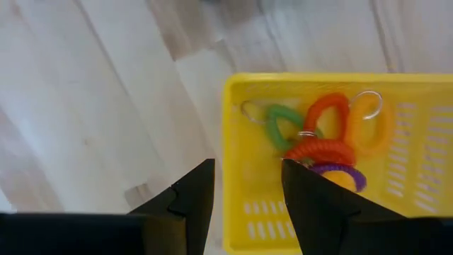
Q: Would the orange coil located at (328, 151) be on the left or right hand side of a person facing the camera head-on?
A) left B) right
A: A
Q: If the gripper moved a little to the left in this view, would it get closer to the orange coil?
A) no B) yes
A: A
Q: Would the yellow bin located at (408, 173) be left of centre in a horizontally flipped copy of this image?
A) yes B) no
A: A
